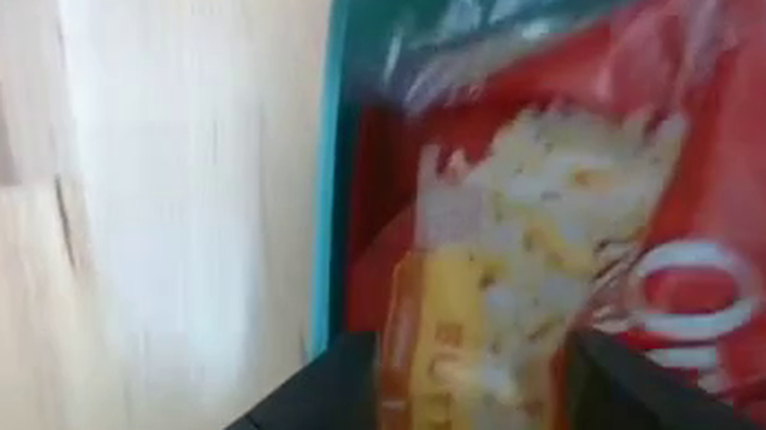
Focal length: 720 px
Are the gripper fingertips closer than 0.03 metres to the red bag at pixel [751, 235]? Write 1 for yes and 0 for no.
0

